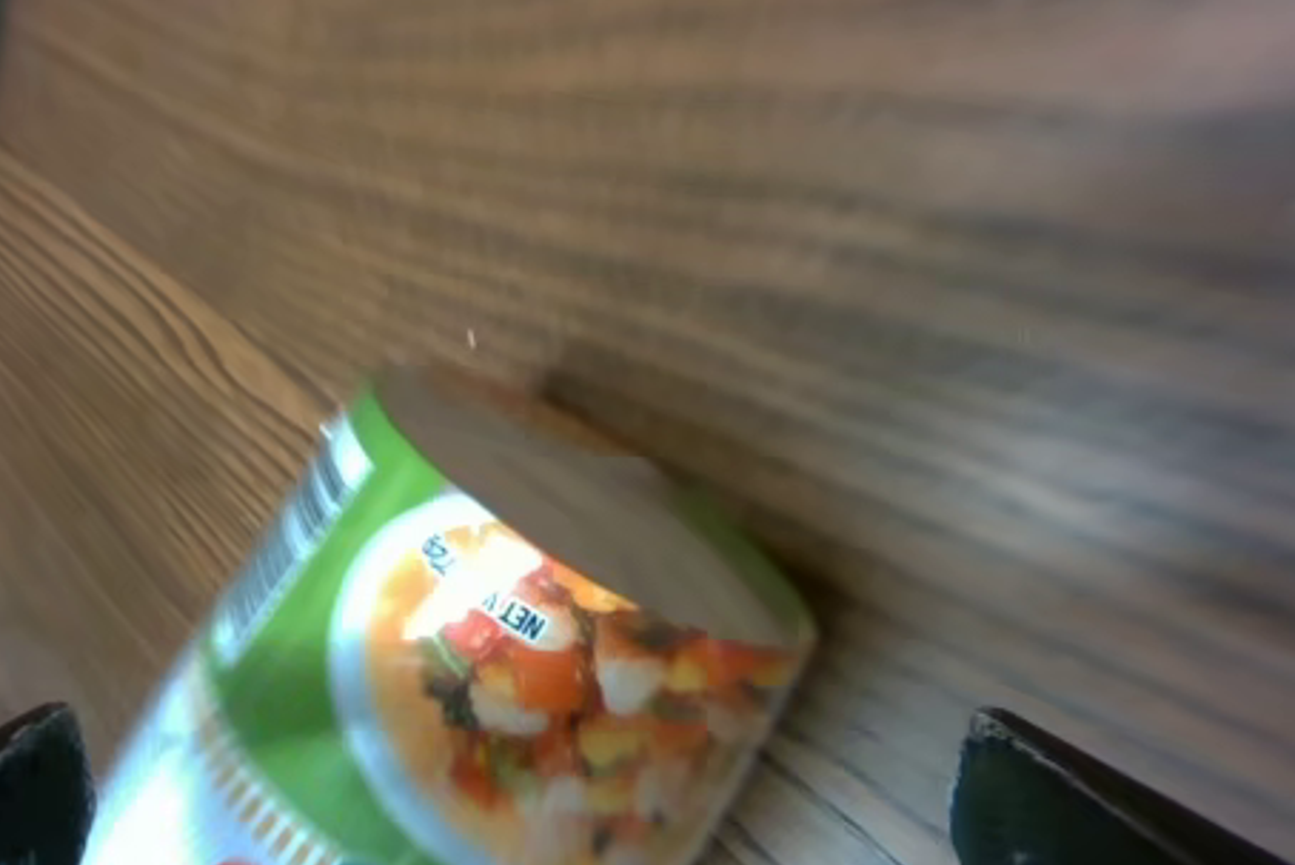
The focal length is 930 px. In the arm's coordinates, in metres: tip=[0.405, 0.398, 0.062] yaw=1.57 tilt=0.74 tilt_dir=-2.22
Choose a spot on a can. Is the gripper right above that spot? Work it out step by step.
Can: pixel (440, 749)
Going straight down, the gripper lands at: (571, 729)
Error right in the image ≈ -0.012 m
Error up in the image ≈ -0.003 m
Image right, in the arm's axes = (cos(yaw), sin(yaw)) = (cos(1.57), sin(1.57)) = (0.001, 1.000)
Image up, in the arm's axes = (-sin(yaw), cos(yaw)) = (-1.000, 0.001)
Move = error right × image right + error up × image up = -0.012 × (0.001, 1.000) + (-0.003) × (-1.000, 0.001) = (0.003, -0.012) m
New position = tip + move = (0.405, 0.398) + (0.003, -0.012) = (0.408, 0.386) m
Distance to move = √(0.003² + (-0.012)²) = 0.012 m
Lined up (within 0.02 m)? 0.012 < 0.02, so yes
